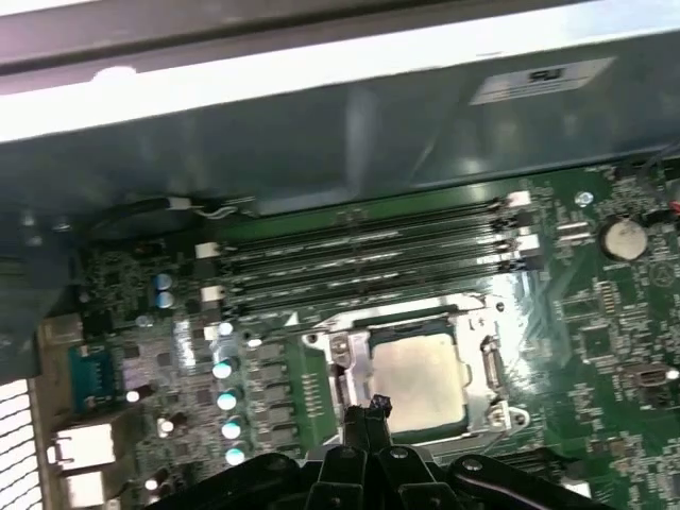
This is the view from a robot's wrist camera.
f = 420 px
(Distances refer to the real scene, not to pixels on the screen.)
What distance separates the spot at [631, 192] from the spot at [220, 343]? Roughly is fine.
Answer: Looks like 22 centimetres.
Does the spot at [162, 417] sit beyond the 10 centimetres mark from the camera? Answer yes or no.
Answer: yes
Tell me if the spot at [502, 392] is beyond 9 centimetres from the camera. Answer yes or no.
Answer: yes
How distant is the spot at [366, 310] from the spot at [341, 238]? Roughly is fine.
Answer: The distance is about 4 centimetres.
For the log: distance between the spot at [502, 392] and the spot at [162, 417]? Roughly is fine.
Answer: It's about 17 centimetres.
